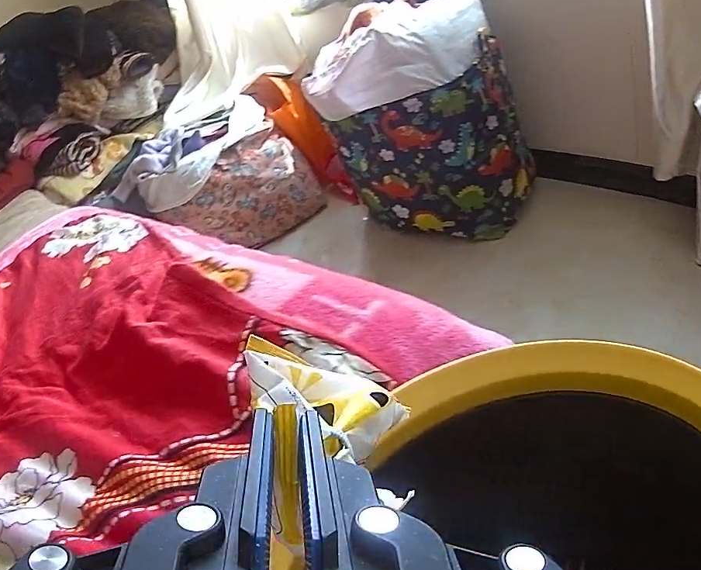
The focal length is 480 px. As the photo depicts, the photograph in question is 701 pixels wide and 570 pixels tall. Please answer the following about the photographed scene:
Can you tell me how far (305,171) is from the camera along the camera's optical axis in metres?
1.590

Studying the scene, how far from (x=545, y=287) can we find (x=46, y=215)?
119.8cm

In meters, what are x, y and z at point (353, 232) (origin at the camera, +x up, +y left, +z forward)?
(0.161, -0.010, 1.459)

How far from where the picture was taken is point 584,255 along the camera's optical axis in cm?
110.0

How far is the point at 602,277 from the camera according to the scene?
3.353ft

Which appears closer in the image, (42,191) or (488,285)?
(488,285)

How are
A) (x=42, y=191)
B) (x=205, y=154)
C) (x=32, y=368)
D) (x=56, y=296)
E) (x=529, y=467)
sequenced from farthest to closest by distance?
(x=42, y=191)
(x=205, y=154)
(x=56, y=296)
(x=32, y=368)
(x=529, y=467)

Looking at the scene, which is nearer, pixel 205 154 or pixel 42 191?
pixel 205 154

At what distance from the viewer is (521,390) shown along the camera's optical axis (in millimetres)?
239

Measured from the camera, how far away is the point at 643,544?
23.5 centimetres

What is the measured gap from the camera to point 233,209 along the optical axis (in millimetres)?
1422

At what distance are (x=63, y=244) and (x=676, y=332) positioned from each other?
1157 millimetres

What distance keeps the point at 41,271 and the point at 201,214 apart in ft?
2.834

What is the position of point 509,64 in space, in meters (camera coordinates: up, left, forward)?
(0.632, -0.474, 1.221)

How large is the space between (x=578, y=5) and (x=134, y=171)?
1410 millimetres

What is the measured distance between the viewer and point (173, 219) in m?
1.427

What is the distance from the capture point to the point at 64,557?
0.058 m

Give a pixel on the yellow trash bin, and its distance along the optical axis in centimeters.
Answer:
(598, 361), 22.8 centimeters
